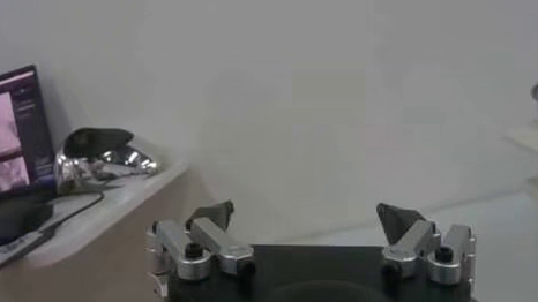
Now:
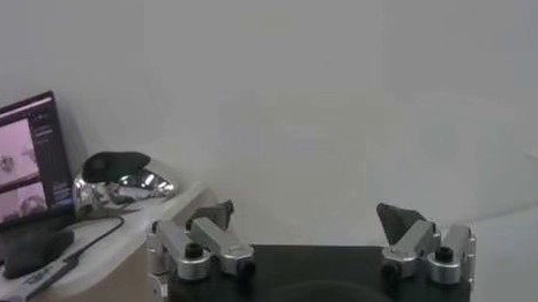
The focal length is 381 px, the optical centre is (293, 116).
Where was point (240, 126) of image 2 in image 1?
[226, 105]
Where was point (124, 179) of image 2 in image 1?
[106, 155]
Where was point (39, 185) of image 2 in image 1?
[21, 159]
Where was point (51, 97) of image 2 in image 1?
[33, 71]
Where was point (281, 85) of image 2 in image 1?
[267, 66]
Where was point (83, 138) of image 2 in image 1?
[66, 113]
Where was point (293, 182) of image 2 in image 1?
[277, 163]
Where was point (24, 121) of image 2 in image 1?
[6, 95]
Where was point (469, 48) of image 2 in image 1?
[456, 34]
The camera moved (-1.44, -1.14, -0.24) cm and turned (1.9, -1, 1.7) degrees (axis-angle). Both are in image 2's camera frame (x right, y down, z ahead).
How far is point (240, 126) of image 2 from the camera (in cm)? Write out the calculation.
Match in image 1: (226, 105)
Lens distortion: small
Without the rotation = (226, 105) rotated by (-1.9, 1, -1.7) degrees = (233, 120)
Disparity in x = 233 - 240 = -7 px, too small to triangulate
Depth by eye ≈ 72.1 cm
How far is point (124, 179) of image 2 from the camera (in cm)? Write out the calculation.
Match in image 1: (106, 155)
Lens distortion: small
Without the rotation = (106, 155) rotated by (-1.9, 1, -1.7) degrees = (115, 173)
Disparity in x = 115 - 124 = -9 px, too small to triangulate
Depth by eye ≈ 68.5 cm
